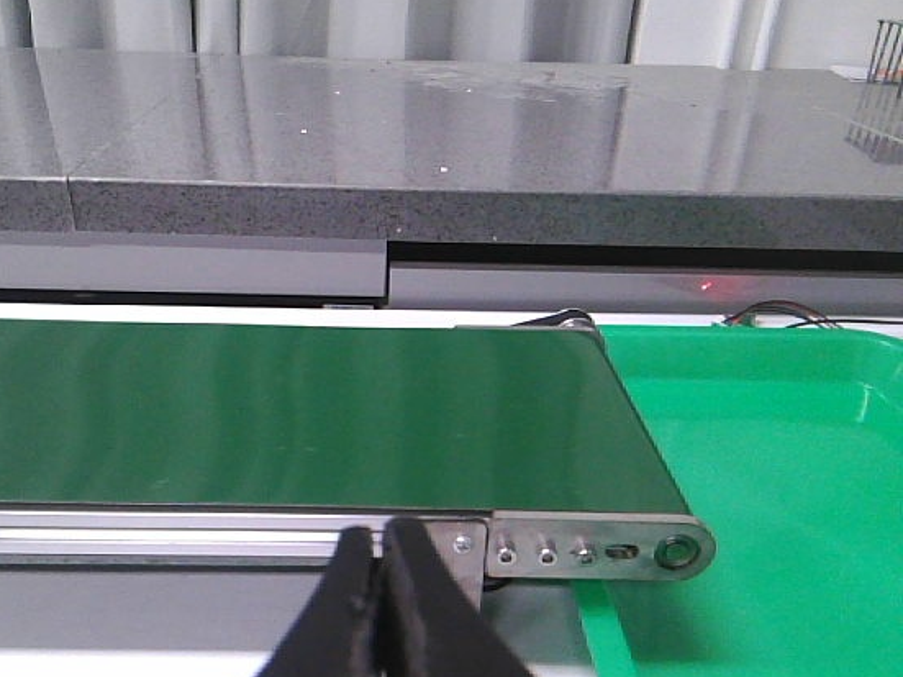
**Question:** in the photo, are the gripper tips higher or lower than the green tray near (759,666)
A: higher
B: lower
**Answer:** A

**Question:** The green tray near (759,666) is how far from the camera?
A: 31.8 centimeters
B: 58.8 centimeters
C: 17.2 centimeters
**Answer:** A

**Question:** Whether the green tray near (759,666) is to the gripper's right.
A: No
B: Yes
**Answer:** B

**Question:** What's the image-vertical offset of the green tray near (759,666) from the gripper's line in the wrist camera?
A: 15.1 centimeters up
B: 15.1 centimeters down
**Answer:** B

